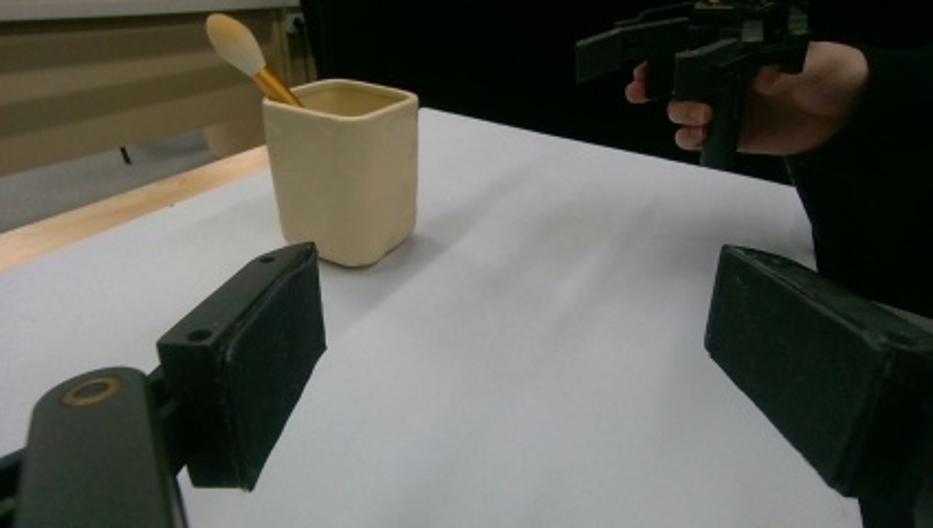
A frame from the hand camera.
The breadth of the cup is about 9.8 centimeters.
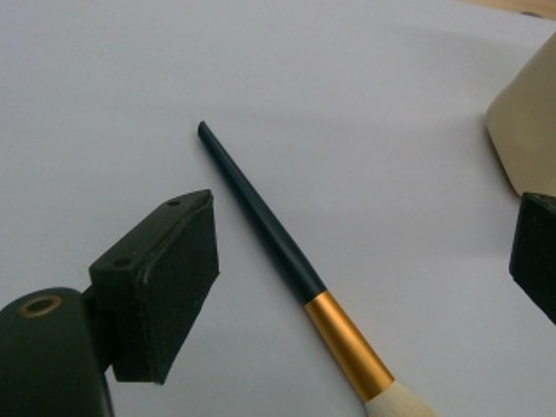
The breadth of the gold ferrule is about 1.4 centimeters.
